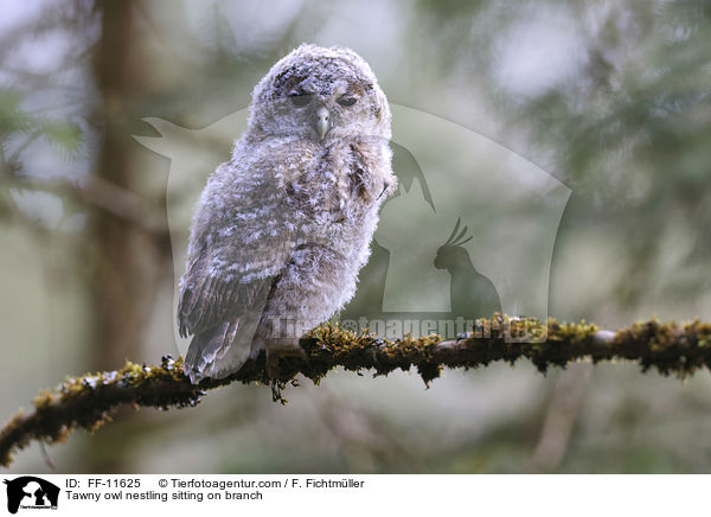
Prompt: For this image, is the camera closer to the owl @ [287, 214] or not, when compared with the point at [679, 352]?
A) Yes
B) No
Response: B

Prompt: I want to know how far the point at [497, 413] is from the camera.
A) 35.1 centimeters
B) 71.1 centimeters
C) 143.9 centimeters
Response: B

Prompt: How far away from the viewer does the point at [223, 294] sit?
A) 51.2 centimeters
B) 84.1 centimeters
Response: A

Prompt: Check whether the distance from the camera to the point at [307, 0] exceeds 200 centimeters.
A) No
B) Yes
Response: A

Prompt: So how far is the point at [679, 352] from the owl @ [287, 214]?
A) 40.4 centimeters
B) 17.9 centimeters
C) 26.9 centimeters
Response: C

